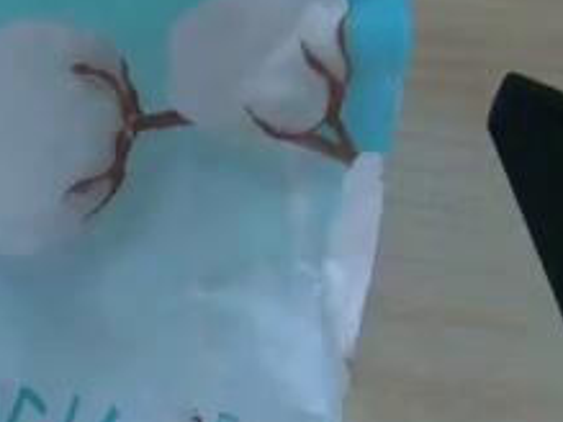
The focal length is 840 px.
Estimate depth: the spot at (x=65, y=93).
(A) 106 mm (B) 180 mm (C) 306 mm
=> (B) 180 mm
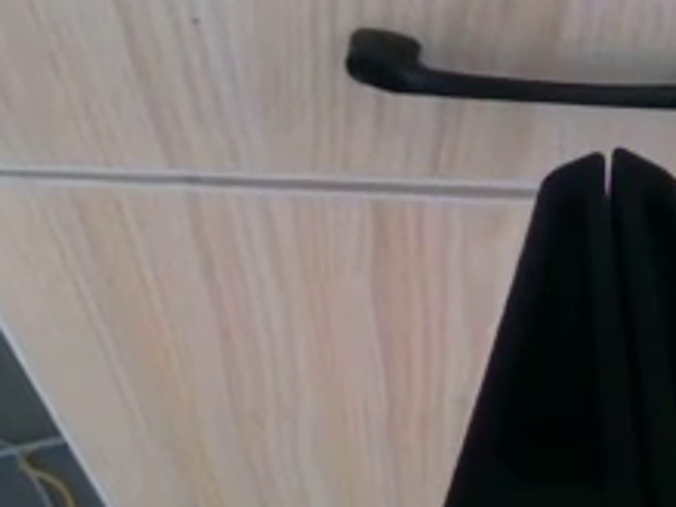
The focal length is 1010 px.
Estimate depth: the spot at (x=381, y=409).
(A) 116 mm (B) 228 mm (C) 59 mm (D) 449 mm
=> (D) 449 mm
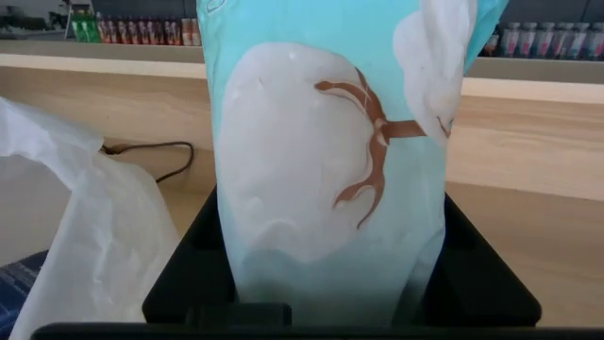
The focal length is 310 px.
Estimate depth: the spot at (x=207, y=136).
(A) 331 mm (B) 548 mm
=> (B) 548 mm
